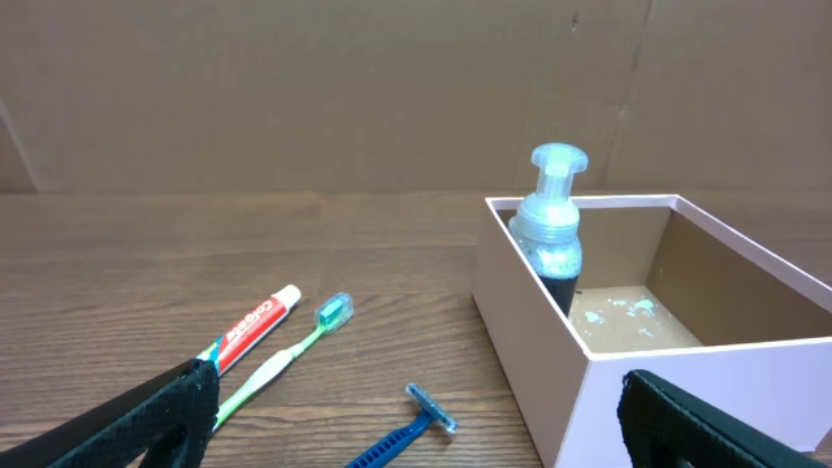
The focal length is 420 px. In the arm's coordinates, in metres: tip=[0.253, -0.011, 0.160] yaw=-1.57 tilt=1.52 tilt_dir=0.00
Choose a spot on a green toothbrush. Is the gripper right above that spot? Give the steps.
Green toothbrush: at (333, 312)
Spot straight below the gripper: below the picture
Gap right in the picture ≈ -0.062 m
Gap up in the picture ≈ 0.209 m
Picture right, in the arm's axes = (cos(yaw), sin(yaw)) = (cos(-1.57), sin(-1.57)) = (0.001, -1.000)
Picture up, in the arm's axes = (-sin(yaw), cos(yaw)) = (1.000, 0.001)
Move = gap right × picture right + gap up × picture up = -0.062 × (0.001, -1.000) + 0.209 × (1.000, 0.001) = (0.209, 0.062) m
Goal = tip + move = (0.253, -0.011) + (0.209, 0.062) = (0.462, 0.051) m
Distance to move = √(0.209² + 0.062²) = 0.218 m
Lined up (within 0.02 m)? 0.218 ≥ 0.02, so no
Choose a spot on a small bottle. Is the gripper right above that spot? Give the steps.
Small bottle: at (544, 222)
Spot straight below the gripper: below the picture
Gap right in the picture ≈ 0.086 m
Gap up in the picture ≈ 0.181 m
Picture right, in the arm's axes = (cos(yaw), sin(yaw)) = (cos(-1.57), sin(-1.57)) = (0.001, -1.000)
Picture up, in the arm's axes = (-sin(yaw), cos(yaw)) = (1.000, 0.001)
Move = gap right × picture right + gap up × picture up = 0.086 × (0.001, -1.000) + 0.181 × (1.000, 0.001) = (0.181, -0.086) m
Goal = tip + move = (0.253, -0.011) + (0.181, -0.086) = (0.434, -0.097) m
Distance to move = √(0.181² + (-0.086)²) = 0.200 m
Lined up (within 0.02 m)? 0.200 ≥ 0.02, so no
